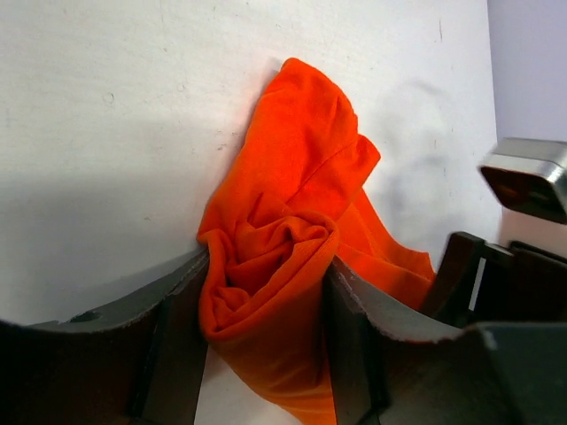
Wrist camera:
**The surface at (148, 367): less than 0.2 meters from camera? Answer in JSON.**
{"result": true}

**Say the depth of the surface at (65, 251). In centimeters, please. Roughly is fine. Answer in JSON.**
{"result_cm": 11}

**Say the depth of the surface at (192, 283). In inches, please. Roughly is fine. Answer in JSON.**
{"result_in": 4}

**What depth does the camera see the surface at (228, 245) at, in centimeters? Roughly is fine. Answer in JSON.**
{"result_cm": 15}

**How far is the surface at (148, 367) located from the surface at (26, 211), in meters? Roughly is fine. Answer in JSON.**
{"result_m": 0.07}

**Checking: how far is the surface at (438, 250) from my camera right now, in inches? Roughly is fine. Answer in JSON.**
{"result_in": 14}

